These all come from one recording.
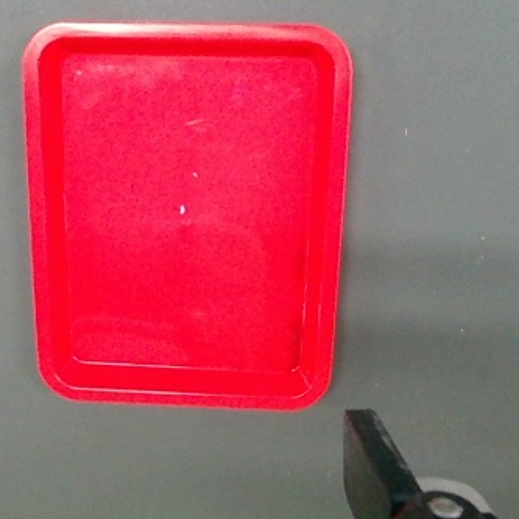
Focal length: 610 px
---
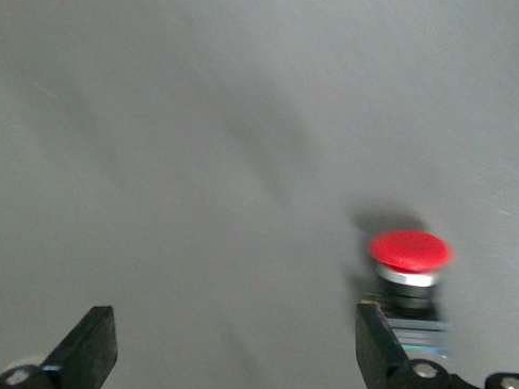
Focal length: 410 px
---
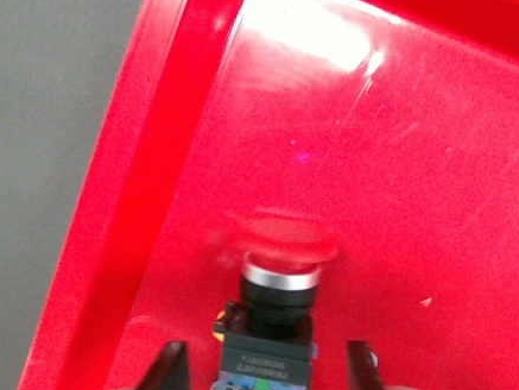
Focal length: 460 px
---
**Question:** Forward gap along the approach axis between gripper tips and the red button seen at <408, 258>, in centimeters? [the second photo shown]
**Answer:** 5.4 cm or so.

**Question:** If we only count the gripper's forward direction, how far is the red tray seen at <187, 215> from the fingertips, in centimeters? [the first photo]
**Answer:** Around 37.3 cm to go.

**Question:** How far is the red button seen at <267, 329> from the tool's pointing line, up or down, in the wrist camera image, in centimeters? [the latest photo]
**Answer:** I'd say 1.9 cm up.

